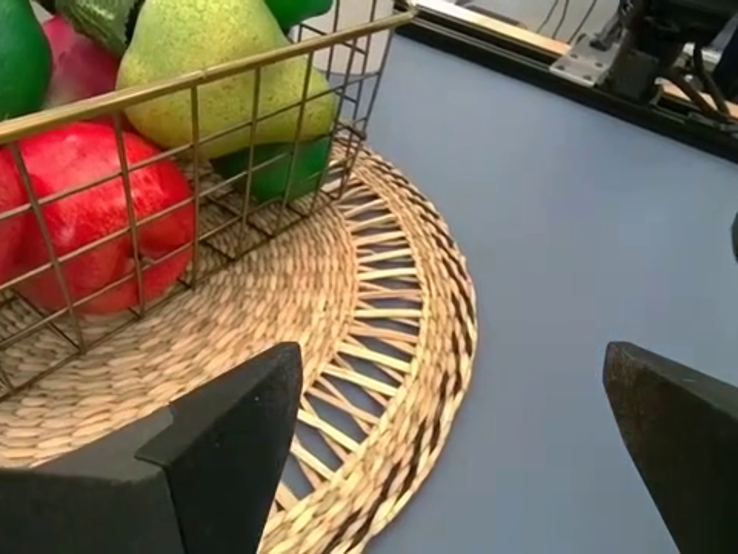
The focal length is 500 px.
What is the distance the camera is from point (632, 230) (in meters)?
0.36

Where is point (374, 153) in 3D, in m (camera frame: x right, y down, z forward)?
(0.005, -0.091, 0.368)

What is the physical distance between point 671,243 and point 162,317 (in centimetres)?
34.0

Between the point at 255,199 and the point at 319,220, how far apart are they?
0.04m

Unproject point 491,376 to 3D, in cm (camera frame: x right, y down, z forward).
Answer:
(6.2, 5.0, 24.9)

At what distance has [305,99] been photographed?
0.22 metres

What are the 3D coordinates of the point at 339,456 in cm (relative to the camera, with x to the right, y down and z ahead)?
(-1.2, 7.4, 20.7)

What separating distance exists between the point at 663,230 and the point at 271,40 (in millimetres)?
308

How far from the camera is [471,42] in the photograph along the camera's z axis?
0.54 m

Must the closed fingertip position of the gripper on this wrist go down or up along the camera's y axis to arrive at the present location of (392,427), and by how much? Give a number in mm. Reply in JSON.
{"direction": "down", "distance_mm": 46}

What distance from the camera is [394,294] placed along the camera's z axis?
10.78 inches

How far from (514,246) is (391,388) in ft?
0.47

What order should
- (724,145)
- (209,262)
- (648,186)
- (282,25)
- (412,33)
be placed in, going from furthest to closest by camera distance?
(412,33) → (724,145) → (648,186) → (209,262) → (282,25)

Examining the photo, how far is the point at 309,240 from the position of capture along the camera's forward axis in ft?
0.97

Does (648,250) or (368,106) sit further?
(368,106)

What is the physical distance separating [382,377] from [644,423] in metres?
0.16

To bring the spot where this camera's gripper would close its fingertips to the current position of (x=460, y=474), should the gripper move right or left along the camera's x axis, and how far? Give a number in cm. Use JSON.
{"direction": "right", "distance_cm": 2.2}

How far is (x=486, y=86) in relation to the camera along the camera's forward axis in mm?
499

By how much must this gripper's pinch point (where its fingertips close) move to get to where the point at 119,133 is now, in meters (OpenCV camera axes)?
(-0.095, -0.065, 0.050)

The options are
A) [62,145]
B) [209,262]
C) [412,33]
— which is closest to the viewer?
[62,145]

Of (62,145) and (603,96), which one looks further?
(603,96)

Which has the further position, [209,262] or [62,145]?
[209,262]

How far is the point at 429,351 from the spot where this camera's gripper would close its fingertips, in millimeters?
142

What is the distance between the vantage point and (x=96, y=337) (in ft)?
0.76

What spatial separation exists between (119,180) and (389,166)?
0.656 feet

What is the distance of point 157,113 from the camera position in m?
0.21

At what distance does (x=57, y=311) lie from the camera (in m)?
0.21
